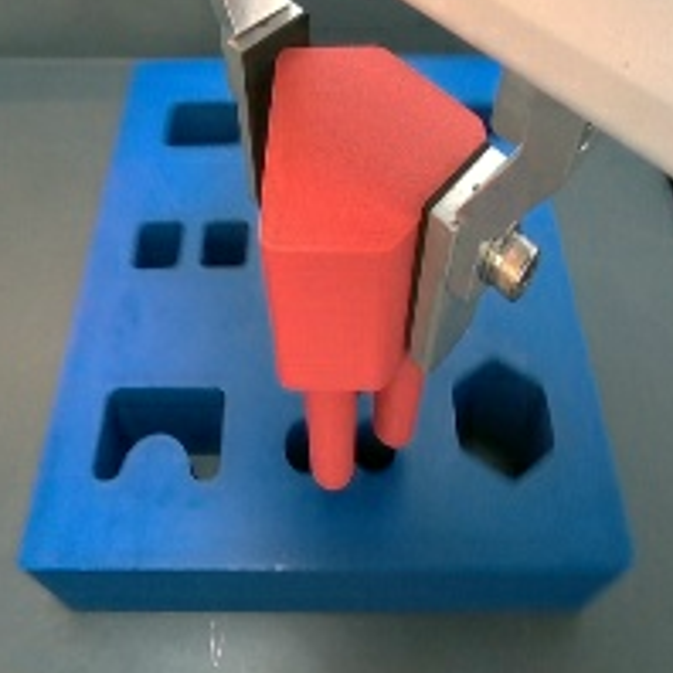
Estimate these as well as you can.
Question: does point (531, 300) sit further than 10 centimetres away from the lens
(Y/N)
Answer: Y.

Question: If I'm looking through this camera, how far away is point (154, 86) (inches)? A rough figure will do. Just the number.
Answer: 12

